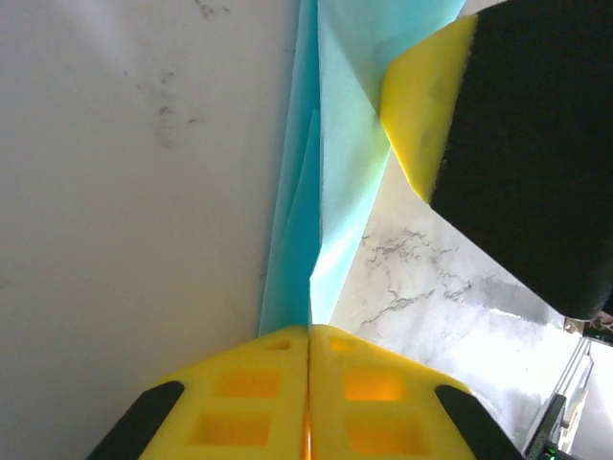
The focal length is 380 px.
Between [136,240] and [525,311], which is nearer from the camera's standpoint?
[136,240]

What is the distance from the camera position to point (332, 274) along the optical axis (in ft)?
0.326

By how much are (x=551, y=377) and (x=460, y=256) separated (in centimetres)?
33.0

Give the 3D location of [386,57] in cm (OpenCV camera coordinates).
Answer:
(2.1, -4.3, 9.5)

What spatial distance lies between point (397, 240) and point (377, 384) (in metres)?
0.060

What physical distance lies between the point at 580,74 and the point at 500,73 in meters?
0.011

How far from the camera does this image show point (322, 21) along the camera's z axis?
8.0cm

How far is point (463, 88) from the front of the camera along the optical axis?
6.8cm

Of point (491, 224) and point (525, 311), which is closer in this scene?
point (491, 224)

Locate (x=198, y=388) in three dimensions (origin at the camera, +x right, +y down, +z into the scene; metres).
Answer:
(-0.018, 0.027, 0.062)

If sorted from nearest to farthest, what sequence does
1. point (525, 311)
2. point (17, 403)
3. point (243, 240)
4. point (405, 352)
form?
point (17, 403)
point (243, 240)
point (405, 352)
point (525, 311)

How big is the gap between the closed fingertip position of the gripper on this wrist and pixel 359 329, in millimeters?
26

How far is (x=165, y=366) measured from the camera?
0.233 feet

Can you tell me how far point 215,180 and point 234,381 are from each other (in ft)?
0.126

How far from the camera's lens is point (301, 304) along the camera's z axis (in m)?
0.091

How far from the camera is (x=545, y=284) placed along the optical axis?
6.7cm

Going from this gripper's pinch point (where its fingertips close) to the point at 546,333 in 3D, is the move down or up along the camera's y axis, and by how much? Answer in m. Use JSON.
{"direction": "down", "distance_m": 0.063}

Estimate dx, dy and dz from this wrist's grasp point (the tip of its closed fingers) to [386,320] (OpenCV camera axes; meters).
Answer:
(0.026, 0.001, 0.031)

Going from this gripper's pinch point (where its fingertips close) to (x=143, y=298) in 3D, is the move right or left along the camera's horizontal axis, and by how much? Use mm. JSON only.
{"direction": "left", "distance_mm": 29}

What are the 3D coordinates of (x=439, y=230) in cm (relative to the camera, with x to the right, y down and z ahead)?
(5.1, 0.1, 14.2)

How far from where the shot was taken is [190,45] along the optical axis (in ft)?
0.208

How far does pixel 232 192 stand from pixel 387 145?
50 millimetres

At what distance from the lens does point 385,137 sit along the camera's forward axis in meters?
0.101

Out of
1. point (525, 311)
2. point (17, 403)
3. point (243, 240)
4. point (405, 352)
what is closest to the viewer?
point (17, 403)

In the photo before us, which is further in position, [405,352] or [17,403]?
[405,352]

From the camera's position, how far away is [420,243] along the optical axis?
0.134 meters

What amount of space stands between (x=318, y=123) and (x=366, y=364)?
0.053 m
